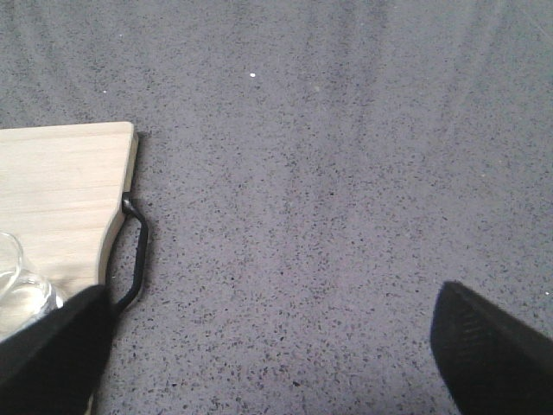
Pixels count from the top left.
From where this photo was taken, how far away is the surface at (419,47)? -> Approximately 49.1 centimetres.
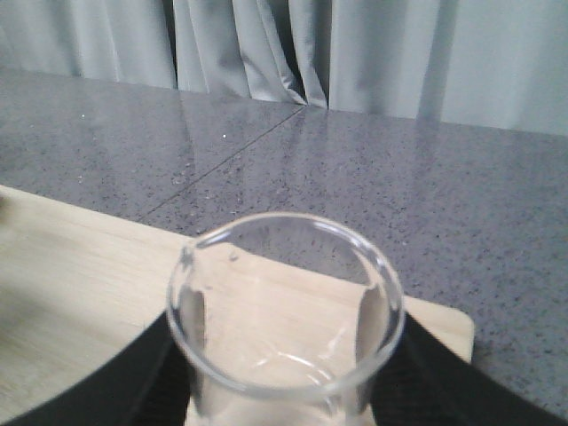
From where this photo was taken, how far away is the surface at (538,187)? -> Approximately 34.4 centimetres.
